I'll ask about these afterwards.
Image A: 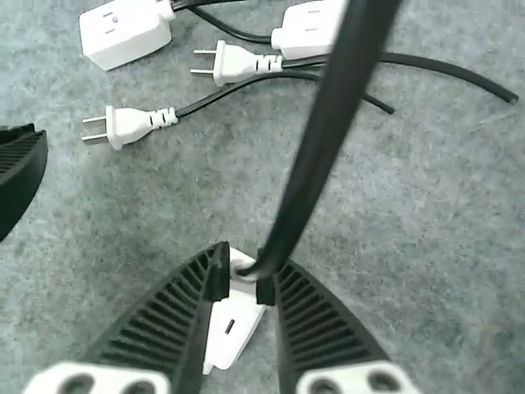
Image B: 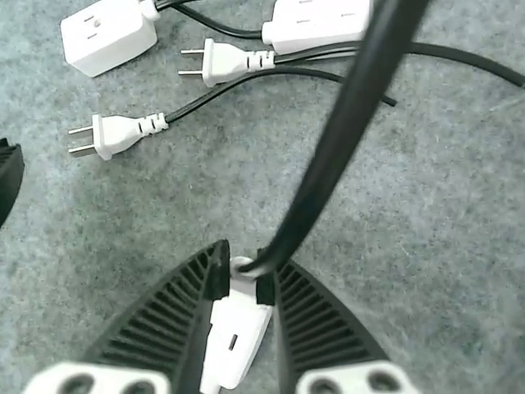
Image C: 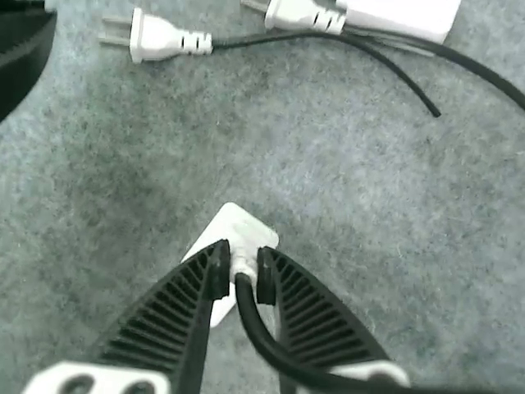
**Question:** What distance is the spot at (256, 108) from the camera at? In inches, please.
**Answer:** 7.4 inches.

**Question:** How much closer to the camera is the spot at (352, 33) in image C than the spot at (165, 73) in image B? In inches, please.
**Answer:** 1.5 inches.

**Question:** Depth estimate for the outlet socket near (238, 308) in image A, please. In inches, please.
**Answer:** 6.9 inches.

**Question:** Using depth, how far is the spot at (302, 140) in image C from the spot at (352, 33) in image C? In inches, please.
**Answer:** 2.4 inches.

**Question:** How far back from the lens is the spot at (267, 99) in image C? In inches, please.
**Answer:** 7.5 inches.

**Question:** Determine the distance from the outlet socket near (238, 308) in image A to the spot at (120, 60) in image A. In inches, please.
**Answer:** 6.9 inches.

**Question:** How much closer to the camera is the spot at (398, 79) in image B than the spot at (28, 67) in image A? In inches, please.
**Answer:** 3.0 inches.

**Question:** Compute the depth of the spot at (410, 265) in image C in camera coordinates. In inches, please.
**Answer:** 7.0 inches.

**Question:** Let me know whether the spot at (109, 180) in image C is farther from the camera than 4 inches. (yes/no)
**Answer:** Yes.

